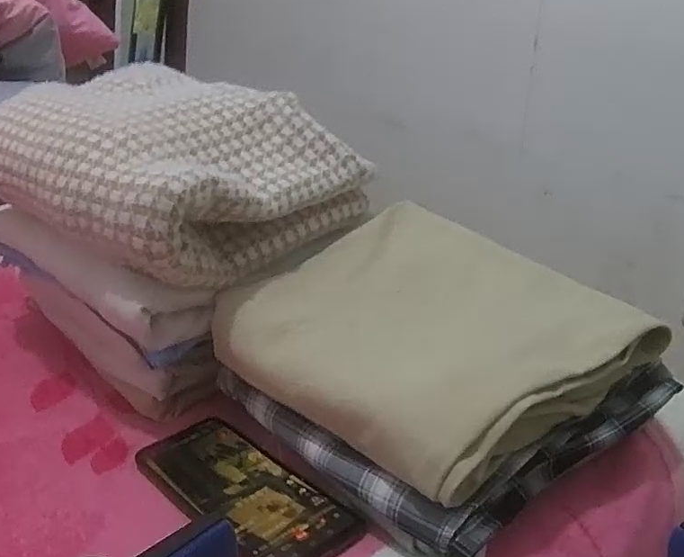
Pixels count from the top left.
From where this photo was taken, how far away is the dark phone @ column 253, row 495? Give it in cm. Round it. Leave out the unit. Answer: 40
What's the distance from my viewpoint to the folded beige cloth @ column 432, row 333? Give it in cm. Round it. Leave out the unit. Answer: 41
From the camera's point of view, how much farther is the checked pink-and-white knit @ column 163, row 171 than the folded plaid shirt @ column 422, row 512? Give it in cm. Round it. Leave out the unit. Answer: 6
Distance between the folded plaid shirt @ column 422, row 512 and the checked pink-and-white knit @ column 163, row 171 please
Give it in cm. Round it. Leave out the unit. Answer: 25
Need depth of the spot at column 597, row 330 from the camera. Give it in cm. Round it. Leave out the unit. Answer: 41
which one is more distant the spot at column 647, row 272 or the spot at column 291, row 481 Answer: spot at column 647, row 272
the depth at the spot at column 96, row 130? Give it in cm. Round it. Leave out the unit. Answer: 43
